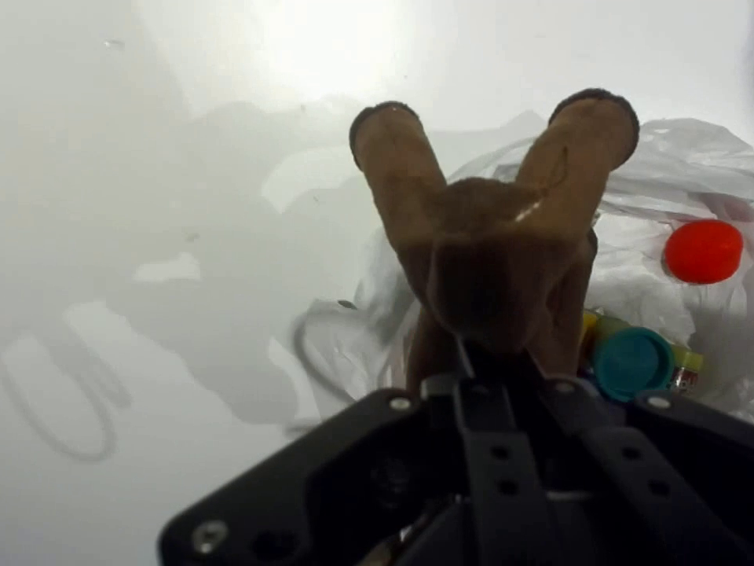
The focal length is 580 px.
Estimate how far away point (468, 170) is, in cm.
39.7
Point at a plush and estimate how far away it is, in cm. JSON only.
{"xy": [481, 229], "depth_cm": 12.7}
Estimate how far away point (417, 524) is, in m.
0.120
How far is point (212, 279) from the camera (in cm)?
42.4
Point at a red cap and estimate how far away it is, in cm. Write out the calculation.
Position in the image: (704, 251)
Edge pixels: (703, 219), (703, 284)
Span in the image = 284 - 219 = 65 px
Real span ≈ 4.2 cm
Distance from the camera = focal length × real span / span in the image = 580 × 4.2 / 65 = 37.5 cm
